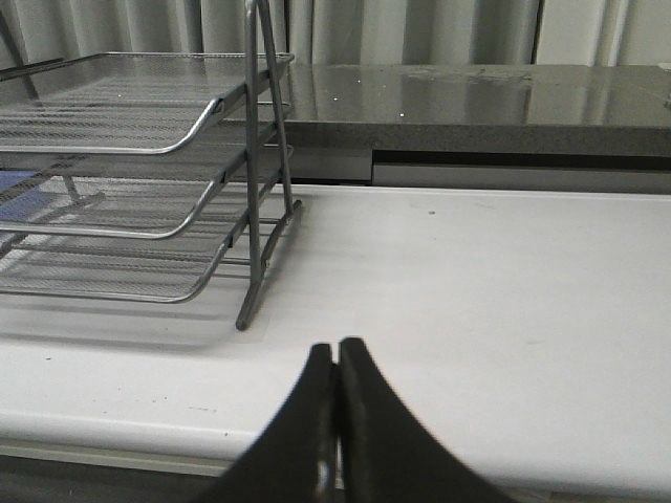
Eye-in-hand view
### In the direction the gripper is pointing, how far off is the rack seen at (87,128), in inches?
The forward offset of the rack seen at (87,128) from the gripper's fingertips along the approach axis is 14.0in.

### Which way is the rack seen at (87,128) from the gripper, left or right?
Relative to my fingers, the rack seen at (87,128) is on my left.

